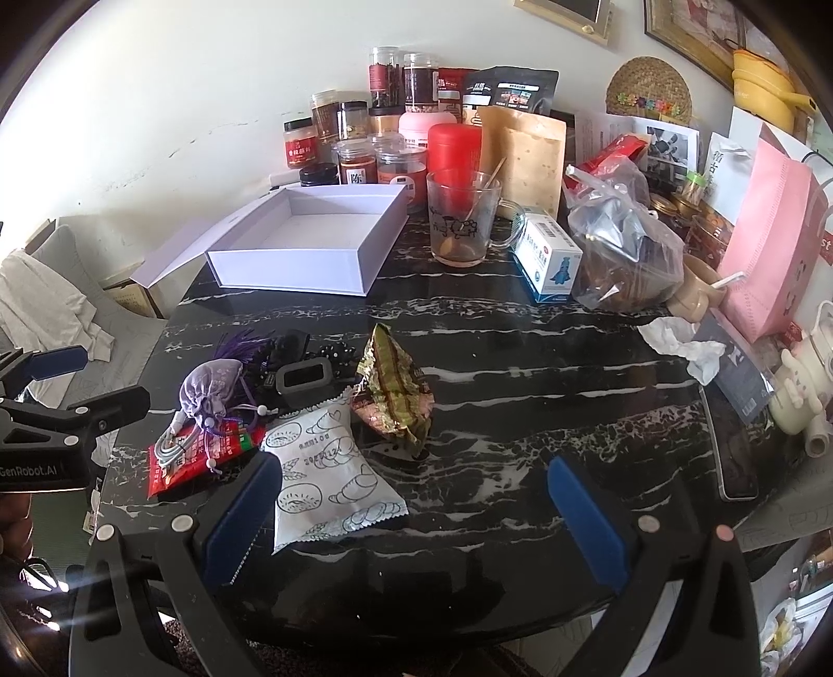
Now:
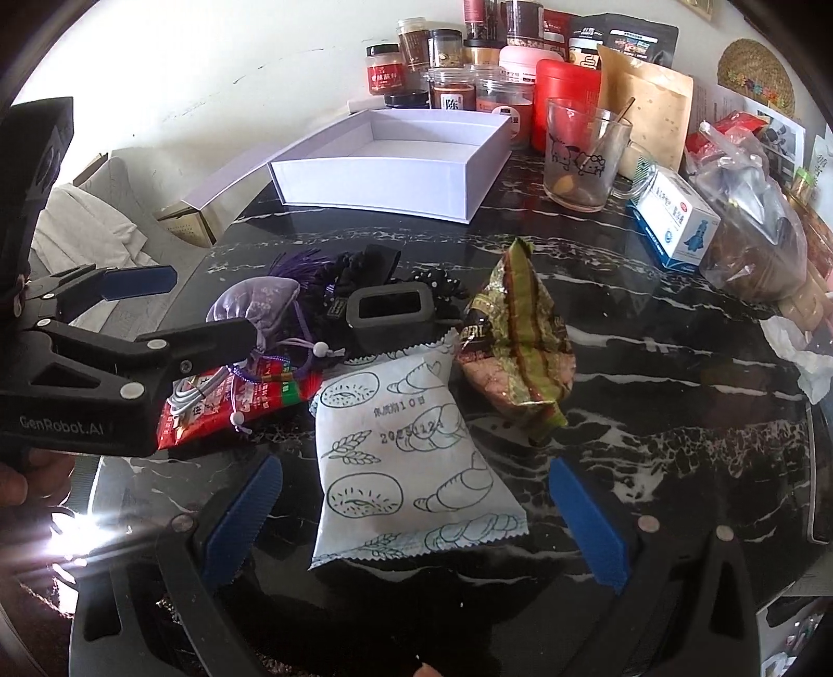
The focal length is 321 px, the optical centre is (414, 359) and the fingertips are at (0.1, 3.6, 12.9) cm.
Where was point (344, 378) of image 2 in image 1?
[279, 428]
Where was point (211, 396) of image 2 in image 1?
[189, 450]
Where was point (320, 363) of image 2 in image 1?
[263, 419]
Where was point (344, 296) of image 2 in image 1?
[274, 370]
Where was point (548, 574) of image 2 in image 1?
[439, 547]
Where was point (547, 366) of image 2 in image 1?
[409, 404]
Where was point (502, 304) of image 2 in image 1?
[373, 368]
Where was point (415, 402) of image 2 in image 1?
[323, 438]
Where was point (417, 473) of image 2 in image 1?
[329, 480]
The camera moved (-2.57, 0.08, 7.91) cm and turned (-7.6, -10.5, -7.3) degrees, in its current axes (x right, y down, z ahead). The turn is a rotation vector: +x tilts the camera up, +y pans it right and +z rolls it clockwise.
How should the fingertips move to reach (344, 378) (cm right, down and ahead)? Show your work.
In image 1: (279, 428)
Lens distortion: small
With the camera's turn undone = (279, 428) rotated by (7.6, 10.5, 7.3) degrees = (341, 369)
Shift in y = 369 − 378 = -9 px, too small to triangulate
Estimated depth ≈ 14.9 cm
Right of the camera = (x − centre x) × depth / focal length = (344 − 414) × 14.9 / 321 = -3.2 cm
Down from the camera = (y − centre y) × depth / focal length = (378 − 359) × 14.9 / 321 = 0.9 cm
Offset = (right, down, depth) − fingertips = (-3.2, 0.9, 14.9) − (0.1, 3.6, 12.9) = (-3.3, -2.7, 2.0) cm
Would closing now pinch that exact spot? no
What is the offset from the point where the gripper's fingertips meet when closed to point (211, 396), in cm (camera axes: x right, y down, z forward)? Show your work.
In image 1: (189, 450)
Lens distortion: too large to triangulate
Estimated depth ≈ 16.4 cm
Right of the camera ≈ -12.2 cm
Down from the camera ≈ 2.2 cm
Offset = (right, down, depth) − fingertips = (-12.2, 2.2, 16.4) − (0.1, 3.6, 12.9) = (-12.3, -1.4, 3.5) cm
Would closing now pinch that exact spot? no
